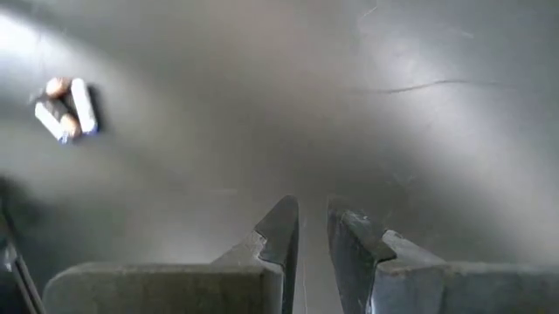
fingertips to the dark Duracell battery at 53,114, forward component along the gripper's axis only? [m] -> 0.138 m.
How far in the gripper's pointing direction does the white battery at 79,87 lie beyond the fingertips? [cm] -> 14.2 cm.
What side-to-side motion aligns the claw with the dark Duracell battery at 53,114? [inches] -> Left 8.0 in.
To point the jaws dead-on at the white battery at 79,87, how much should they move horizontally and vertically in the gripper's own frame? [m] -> Left 0.179 m, then up 0.029 m.
